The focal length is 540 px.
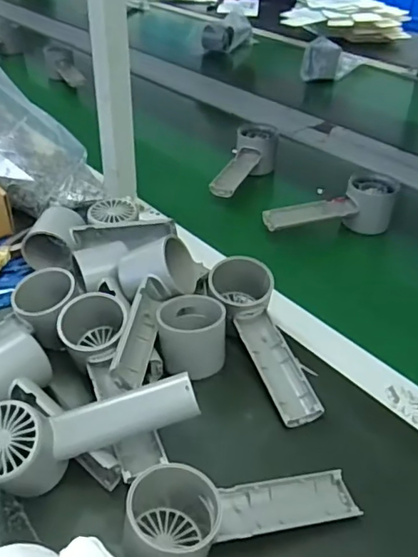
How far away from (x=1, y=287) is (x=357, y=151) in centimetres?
55.9

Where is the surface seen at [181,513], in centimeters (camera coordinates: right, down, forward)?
(-1.9, 16.2, 36.7)

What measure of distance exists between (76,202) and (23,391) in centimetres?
33.0

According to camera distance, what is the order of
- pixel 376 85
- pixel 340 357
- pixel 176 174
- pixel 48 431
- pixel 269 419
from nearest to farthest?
pixel 48 431 → pixel 269 419 → pixel 340 357 → pixel 176 174 → pixel 376 85

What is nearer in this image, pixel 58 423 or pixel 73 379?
pixel 58 423

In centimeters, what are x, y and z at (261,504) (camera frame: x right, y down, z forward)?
(3.5, 15.3, 36.4)

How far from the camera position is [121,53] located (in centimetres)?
58.8

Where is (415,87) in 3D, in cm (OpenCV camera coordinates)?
(41.7, -38.7, 114.0)

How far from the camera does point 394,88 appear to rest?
115.8 cm

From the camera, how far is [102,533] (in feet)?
1.19

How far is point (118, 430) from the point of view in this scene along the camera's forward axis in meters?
0.37

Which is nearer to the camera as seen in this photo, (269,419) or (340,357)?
(269,419)

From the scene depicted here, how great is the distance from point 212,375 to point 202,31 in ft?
3.26

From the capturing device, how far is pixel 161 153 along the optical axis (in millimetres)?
906

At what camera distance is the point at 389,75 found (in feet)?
3.76

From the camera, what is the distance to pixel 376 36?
52.39 inches

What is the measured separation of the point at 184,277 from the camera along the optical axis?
0.51 m

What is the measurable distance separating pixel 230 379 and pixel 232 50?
3.344 ft

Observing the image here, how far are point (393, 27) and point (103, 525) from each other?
1317mm

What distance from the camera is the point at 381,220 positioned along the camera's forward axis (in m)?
0.65

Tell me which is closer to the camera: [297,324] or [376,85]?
[297,324]

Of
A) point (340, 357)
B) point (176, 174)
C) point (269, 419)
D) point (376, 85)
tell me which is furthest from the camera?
point (376, 85)

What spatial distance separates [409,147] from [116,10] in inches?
34.26
